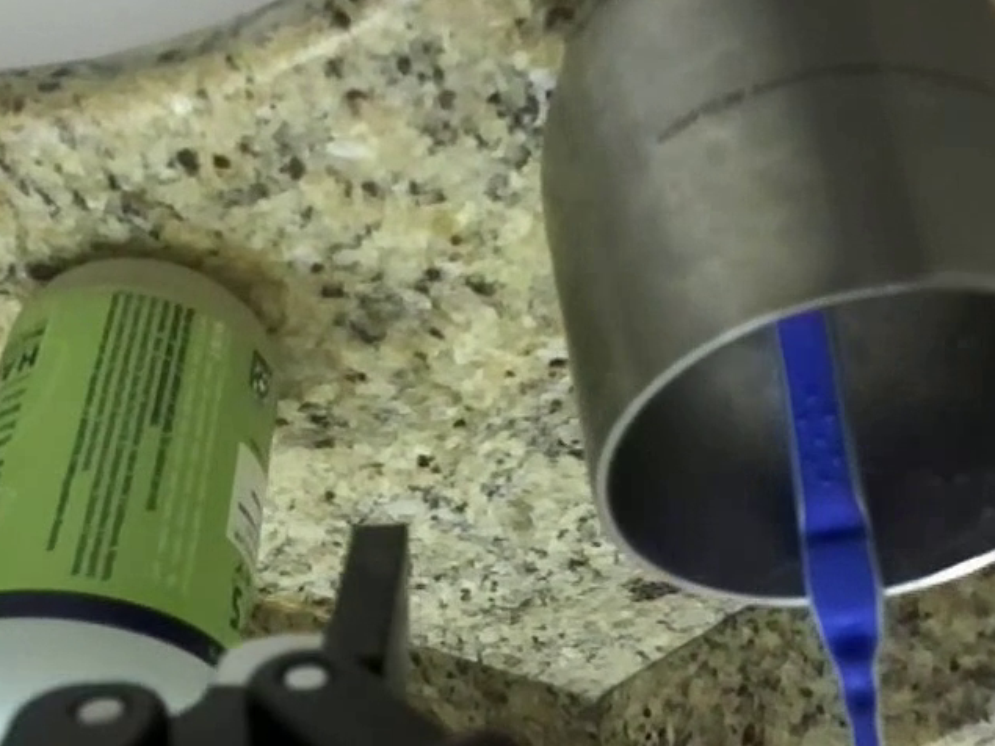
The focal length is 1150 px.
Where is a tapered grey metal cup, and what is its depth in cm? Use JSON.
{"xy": [770, 124], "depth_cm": 16.6}
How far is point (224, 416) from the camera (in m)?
0.262
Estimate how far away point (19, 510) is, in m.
0.229
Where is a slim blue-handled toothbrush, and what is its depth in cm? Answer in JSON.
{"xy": [840, 554], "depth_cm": 19.3}
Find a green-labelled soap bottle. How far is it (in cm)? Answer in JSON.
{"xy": [112, 453], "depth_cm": 23.9}
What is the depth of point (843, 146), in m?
0.160
